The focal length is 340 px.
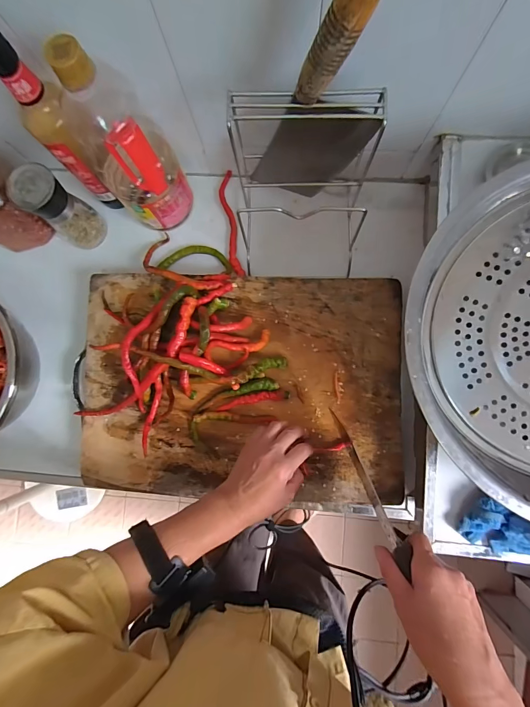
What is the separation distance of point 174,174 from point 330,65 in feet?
0.83

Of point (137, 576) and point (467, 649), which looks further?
point (137, 576)

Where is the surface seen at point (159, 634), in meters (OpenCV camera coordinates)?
(-0.104, 0.277, 0.332)

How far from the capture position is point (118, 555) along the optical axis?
33.1 cm

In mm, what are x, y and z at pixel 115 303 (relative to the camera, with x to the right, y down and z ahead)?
(-219, -74, 494)

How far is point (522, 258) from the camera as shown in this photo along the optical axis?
349 mm

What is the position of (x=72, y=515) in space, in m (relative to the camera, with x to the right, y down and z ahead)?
(-0.701, 0.588, 1.222)

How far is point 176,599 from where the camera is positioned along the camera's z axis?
1.198 ft

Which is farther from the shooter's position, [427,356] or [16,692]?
[427,356]

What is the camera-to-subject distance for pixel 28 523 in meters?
1.22

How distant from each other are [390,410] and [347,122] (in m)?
0.35

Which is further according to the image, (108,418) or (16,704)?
(108,418)

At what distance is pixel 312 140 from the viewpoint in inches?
15.57

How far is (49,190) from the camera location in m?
0.41

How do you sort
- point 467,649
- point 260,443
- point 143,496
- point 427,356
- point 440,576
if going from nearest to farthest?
point 467,649, point 440,576, point 427,356, point 260,443, point 143,496

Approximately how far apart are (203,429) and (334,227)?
0.37 meters

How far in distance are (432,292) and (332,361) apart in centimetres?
15.7

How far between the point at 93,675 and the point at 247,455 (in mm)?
229

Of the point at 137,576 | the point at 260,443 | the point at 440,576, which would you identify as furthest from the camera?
the point at 260,443

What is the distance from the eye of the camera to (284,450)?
16.05 inches

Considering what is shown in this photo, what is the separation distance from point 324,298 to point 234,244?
0.17 meters

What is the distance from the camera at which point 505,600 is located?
1168 mm

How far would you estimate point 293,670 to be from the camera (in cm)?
31.3
